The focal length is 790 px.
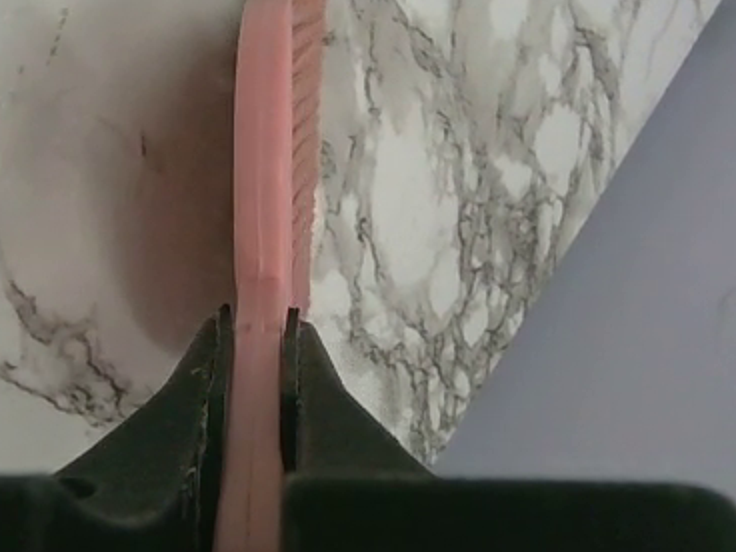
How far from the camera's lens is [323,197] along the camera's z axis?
266mm

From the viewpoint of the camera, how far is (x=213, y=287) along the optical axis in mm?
237

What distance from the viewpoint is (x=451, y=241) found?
1.126ft

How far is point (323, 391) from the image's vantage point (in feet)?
0.339

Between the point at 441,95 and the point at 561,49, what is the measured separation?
9.7cm

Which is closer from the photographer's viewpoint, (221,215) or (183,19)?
(183,19)

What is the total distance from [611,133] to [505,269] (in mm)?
114

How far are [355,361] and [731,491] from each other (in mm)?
215

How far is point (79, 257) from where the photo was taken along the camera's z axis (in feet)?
0.640

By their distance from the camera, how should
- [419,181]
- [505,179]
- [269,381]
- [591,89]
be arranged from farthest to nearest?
1. [591,89]
2. [505,179]
3. [419,181]
4. [269,381]

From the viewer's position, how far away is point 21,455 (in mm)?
200

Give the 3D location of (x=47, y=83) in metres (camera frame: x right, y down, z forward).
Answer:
(-0.074, -0.044, 0.173)

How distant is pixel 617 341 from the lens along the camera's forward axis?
1.526ft

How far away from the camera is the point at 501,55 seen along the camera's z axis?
32.8 cm

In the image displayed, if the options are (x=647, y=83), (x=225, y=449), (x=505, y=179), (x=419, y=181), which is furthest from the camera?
(x=647, y=83)

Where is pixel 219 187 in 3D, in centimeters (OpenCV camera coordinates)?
(-4.4, -2.6, 22.6)

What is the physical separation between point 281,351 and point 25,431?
11.1 cm

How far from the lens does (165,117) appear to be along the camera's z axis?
0.664ft

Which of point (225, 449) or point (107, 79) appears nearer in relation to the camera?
point (225, 449)

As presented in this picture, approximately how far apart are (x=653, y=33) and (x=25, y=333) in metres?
0.388

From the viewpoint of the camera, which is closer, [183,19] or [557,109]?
[183,19]

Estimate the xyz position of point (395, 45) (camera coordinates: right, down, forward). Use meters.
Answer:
(0.009, -0.080, 0.270)
